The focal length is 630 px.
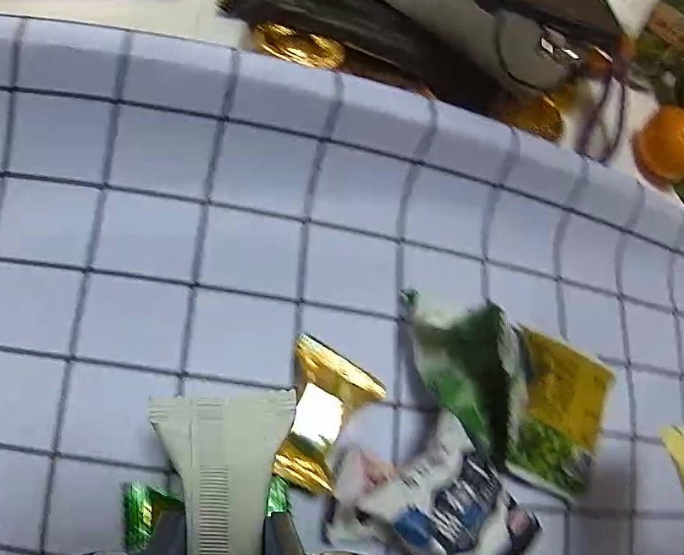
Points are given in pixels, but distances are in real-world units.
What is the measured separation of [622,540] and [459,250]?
0.151 metres

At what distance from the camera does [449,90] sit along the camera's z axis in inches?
11.76

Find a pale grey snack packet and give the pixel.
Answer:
[223,455]

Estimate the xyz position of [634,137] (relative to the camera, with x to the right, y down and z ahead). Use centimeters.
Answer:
(18.4, -9.2, 35.9)

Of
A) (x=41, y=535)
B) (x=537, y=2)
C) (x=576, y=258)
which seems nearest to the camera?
(x=41, y=535)

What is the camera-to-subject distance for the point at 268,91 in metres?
0.238

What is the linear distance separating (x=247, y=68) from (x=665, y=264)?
24.1 centimetres

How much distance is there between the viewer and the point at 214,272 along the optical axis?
241 mm

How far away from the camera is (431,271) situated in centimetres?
27.1

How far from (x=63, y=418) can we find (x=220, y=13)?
193 millimetres

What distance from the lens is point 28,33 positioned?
204 millimetres

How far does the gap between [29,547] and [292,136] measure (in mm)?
184

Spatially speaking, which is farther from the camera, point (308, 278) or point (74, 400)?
point (308, 278)

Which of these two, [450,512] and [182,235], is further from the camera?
[182,235]

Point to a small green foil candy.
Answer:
(143, 510)

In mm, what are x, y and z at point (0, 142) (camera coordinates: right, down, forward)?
(-131, -58, 221)

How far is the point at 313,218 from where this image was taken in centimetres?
26.2

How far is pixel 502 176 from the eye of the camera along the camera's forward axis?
0.911 ft

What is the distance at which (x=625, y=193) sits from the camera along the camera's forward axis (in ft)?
0.971
